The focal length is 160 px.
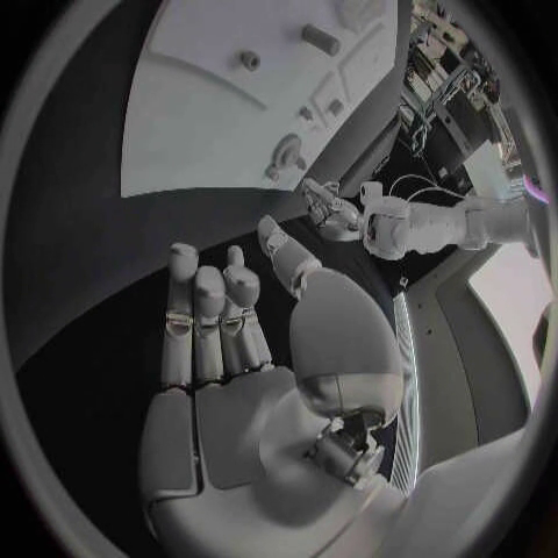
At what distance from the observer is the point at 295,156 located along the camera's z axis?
0.815 ft

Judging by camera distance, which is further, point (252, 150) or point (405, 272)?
point (405, 272)

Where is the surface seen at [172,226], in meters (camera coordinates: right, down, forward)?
(-0.146, -0.061, 0.194)

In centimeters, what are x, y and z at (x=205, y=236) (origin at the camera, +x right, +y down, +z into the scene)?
(-13.3, -6.5, 28.2)

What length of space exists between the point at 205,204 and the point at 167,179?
0.082 meters

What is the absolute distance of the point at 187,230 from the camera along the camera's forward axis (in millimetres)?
230

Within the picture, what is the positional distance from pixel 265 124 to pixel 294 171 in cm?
17.5

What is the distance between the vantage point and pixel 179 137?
0.110 meters

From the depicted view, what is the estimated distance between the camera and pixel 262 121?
16.3 cm

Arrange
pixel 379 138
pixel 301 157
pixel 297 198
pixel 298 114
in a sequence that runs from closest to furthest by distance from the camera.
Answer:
pixel 298 114
pixel 301 157
pixel 297 198
pixel 379 138

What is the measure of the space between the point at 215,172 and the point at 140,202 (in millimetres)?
99

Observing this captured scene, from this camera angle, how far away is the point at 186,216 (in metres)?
0.204

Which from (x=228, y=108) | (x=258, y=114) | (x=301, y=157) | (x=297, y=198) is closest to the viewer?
(x=228, y=108)

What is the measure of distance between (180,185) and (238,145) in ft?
0.273

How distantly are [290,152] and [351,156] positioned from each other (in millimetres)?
502

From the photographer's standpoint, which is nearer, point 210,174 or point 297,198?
point 210,174

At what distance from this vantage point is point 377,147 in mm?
744

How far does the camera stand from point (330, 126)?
10.40 inches

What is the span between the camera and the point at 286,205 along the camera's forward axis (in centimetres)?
48.7

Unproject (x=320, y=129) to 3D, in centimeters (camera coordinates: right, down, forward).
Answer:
(9.3, -24.2, 25.6)

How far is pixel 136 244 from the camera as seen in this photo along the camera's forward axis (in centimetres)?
15.9

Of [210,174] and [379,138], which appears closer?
[210,174]

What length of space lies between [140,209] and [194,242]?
13.6 cm
